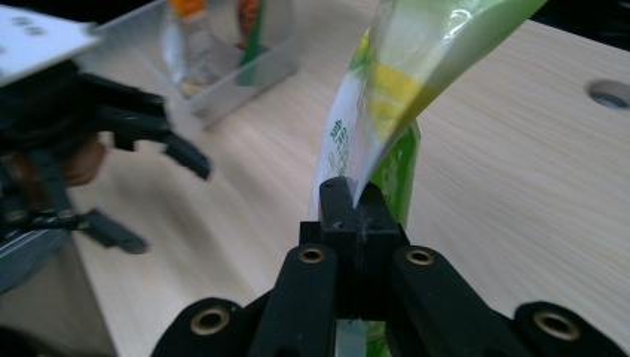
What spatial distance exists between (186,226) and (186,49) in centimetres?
19.3

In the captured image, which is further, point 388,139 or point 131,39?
point 131,39

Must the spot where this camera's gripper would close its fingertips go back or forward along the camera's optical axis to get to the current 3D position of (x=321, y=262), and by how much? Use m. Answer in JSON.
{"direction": "back", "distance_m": 0.045}

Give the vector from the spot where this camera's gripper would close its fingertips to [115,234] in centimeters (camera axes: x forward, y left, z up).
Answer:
(8.2, 13.0, -2.7)

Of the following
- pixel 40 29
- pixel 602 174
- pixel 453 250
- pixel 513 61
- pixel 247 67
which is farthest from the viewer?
pixel 513 61

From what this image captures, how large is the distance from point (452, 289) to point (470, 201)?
253mm

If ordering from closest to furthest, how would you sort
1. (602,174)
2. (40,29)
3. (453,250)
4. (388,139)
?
(388,139) → (40,29) → (453,250) → (602,174)

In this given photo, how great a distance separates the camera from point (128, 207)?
0.332 meters

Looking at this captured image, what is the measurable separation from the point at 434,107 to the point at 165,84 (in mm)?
354

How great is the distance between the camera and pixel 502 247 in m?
0.258

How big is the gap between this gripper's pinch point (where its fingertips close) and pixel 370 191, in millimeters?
19

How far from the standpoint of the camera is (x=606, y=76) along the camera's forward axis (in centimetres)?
35.3

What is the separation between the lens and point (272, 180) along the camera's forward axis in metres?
0.329

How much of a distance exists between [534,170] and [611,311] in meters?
0.124

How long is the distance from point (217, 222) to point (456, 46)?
28.0 centimetres

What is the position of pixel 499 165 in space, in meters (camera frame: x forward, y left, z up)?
(0.304, -0.175, 0.012)

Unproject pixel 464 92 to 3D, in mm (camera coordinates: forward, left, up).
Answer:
(368, -171, 98)

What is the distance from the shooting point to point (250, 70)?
37.1cm

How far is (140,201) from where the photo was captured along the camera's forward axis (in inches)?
13.16

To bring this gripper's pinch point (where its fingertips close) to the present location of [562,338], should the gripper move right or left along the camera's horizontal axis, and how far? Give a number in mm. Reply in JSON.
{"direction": "right", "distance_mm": 30}

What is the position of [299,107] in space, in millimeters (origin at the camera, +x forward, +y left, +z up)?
(389, 18, 85)

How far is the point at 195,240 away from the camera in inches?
11.78

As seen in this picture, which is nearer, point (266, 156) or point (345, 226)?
point (345, 226)

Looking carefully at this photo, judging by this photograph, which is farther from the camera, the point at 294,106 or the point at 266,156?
the point at 294,106

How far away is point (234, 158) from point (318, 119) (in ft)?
0.345

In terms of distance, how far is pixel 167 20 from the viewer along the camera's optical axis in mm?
386

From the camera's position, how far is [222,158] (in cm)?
35.6
